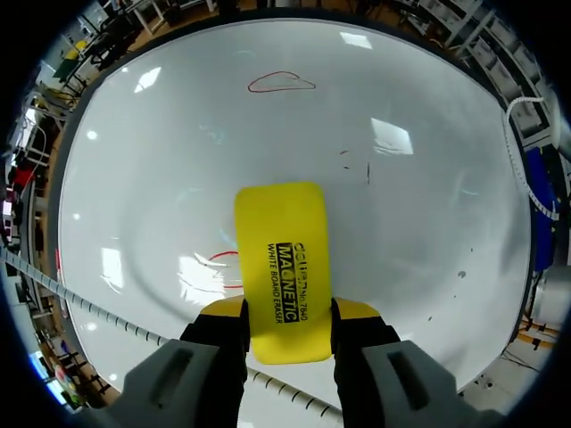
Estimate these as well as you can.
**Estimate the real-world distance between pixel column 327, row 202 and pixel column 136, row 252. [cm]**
16.6 centimeters

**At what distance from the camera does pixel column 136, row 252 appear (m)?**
0.122 meters

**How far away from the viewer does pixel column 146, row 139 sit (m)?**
0.131 meters

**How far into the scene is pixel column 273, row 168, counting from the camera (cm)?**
12.8 centimeters

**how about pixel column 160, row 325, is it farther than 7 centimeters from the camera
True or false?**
true

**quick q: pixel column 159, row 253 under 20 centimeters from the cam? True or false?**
true

